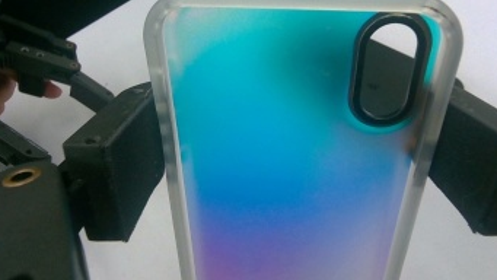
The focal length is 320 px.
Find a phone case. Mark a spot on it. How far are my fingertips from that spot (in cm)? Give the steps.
Where the fingertips would meet: at (291, 123), depth ≈ 11.2 cm
Phone case: at (295, 177), depth ≈ 9.3 cm
Forward = object depth - fingertip depth = 9.3 - 11.2 = -1.9 cm
Right of the fingertips ≈ 0.0 cm
Down from the fingertips ≈ 1.5 cm
Total distance = √(forward² + right² + down²) = √((-1.9)² + 0.0² + 1.5²) = 2.4 cm
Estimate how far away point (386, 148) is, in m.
0.087
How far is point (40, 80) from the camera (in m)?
0.249
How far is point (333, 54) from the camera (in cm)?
7.7
